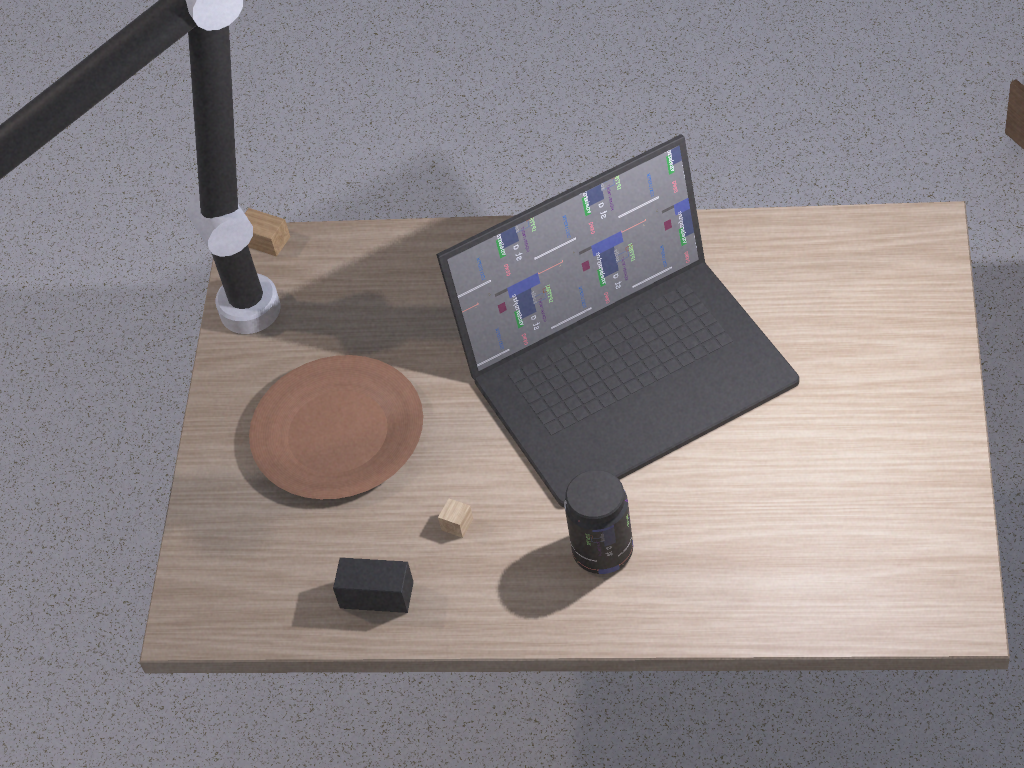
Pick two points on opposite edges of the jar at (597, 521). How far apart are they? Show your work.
Real span ≈ 6.9 cm
Endpoints: (568, 526), (629, 516)
Apparent span = √((629 − 568)² + (526 − 516)²) = 62 px
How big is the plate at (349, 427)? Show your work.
Real span ≈ 21.9 cm
Endpoints: (250, 427), (422, 427)
Apparent span = 422 − 250 = 172 px
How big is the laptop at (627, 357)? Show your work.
Real span ≈ 33.9 cm
Endpoints: (549, 199), (673, 450)
Apparent span = √((673 − 549)² + (450 − 199)²) = 280 px
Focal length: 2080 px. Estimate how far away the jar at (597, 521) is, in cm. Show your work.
Depth = focal length × real span ÷ apparent span = 2080 × 6.9 ÷ 62 = 231.5 cm
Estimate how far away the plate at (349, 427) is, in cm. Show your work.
Depth = focal length × real span ÷ apparent span = 2080 × 21.9 ÷ 172 = 264.8 cm
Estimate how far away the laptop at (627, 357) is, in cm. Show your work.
Depth = focal length × real span ÷ apparent span = 2080 × 33.9 ÷ 280 = 251.8 cm
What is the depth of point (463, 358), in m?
2.66
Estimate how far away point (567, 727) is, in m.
3.09
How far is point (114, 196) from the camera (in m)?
3.84
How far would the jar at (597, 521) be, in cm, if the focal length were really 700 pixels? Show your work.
Depth = focal length × real span ÷ apparent span = 700 × 6.9 ÷ 62 = 77.9 cm
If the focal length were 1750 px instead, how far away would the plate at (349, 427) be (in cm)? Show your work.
Depth = focal length × real span ÷ apparent span = 1750 × 21.9 ÷ 172 = 222.8 cm
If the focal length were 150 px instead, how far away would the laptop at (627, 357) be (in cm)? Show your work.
Depth = focal length × real span ÷ apparent span = 150 × 33.9 ÷ 280 = 18.2 cm
